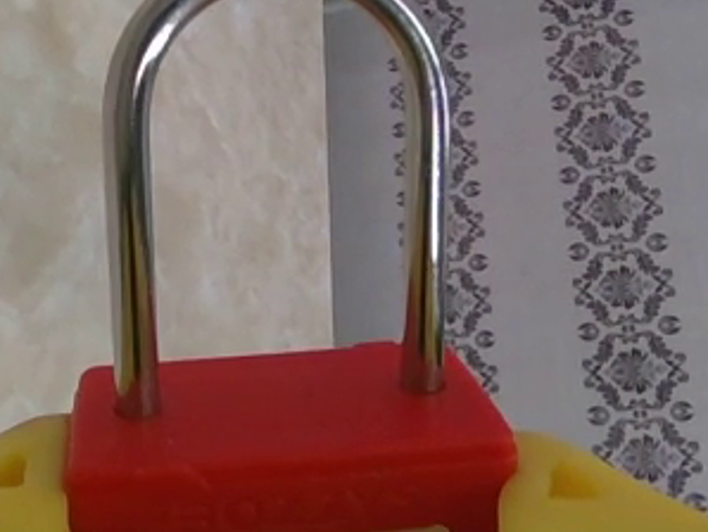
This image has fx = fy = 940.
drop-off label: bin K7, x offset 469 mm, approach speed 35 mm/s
how far away is the surface at 77,214 from the red padlock at 288,490
Use a full sentence.
The distance separating the red padlock at 288,490 and the surface at 77,214 is roughly 15.0 inches.
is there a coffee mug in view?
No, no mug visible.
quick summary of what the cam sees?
A red padlock with a shiny metal shackle between two yellow gripper fingers, in front of a mottled beige surface and a grey one with dark floral bands.
What's the depth of the red padlock at 288,490 in this frame? Use a full sentence.
The range from the camera to the red padlock at 288,490 is 3.1 inches.
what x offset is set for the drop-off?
469 mm
Is it the case that the surface at 93,222 is closer to the camera than the surface at 386,428? Write 1 for yes and 0 for no.
0
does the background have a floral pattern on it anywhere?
Yes, it does.
